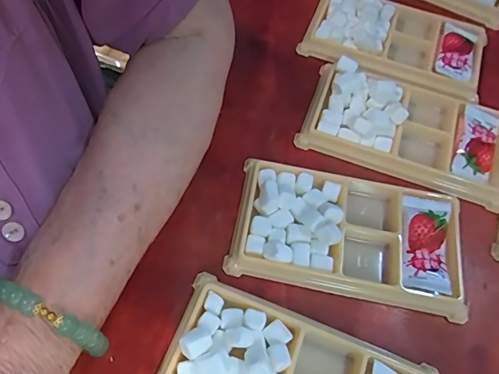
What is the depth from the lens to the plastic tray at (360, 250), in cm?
25.0
